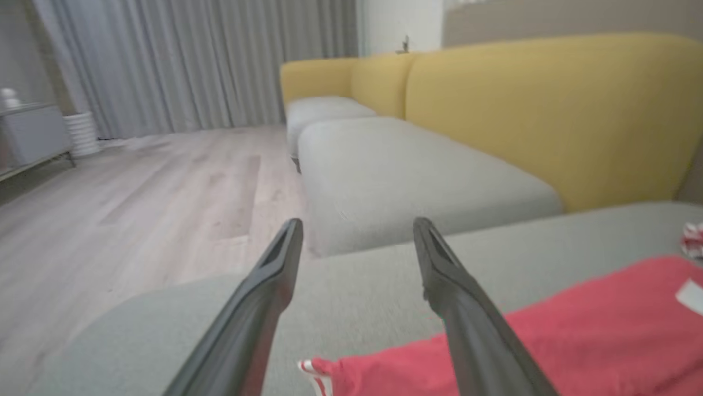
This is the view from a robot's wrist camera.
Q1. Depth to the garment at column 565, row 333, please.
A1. 22.7 centimeters.

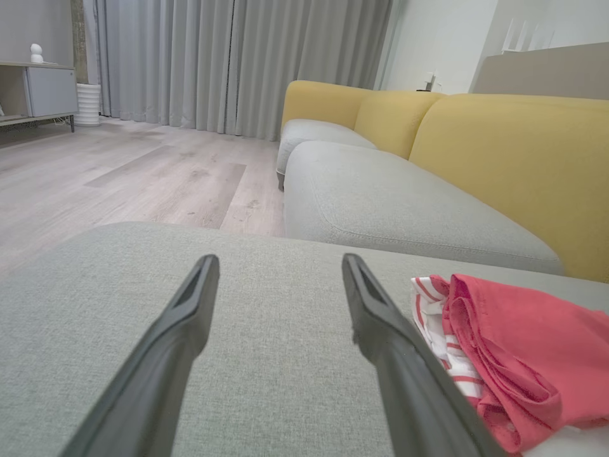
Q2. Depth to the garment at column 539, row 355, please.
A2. 22.6 centimeters.

